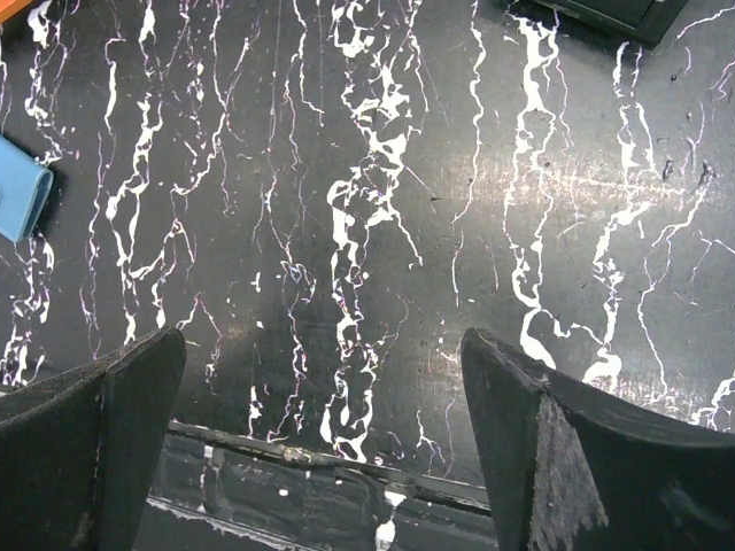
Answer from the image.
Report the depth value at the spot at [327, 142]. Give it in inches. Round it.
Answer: 15 inches
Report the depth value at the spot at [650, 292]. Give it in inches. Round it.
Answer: 13 inches
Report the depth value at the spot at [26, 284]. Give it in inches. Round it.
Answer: 19 inches
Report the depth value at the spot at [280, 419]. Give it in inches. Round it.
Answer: 16 inches
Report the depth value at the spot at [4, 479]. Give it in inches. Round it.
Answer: 3 inches
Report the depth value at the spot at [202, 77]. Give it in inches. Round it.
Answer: 16 inches
